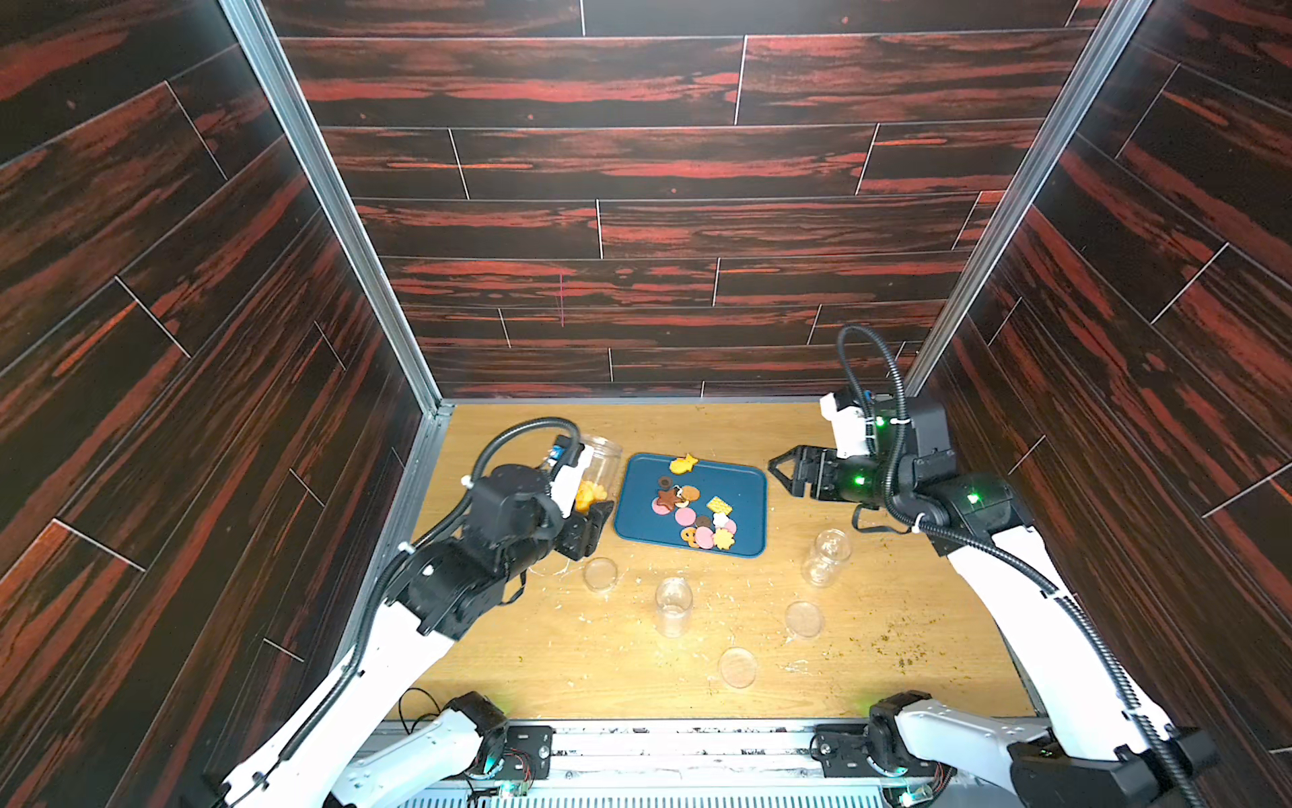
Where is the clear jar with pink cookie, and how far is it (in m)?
(832, 544), 0.860 m
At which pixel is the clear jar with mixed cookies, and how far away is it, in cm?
(674, 604), 90.5 cm
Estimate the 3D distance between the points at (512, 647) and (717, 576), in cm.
39.1
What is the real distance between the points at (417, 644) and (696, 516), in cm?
65.4
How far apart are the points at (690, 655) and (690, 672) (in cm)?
2.8
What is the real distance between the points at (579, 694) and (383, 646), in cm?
46.2
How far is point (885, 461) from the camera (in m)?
0.54
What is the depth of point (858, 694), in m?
0.81
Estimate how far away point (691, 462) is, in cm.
107.6
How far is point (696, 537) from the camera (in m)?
0.97
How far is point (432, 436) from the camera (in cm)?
118.7
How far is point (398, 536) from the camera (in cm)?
101.6
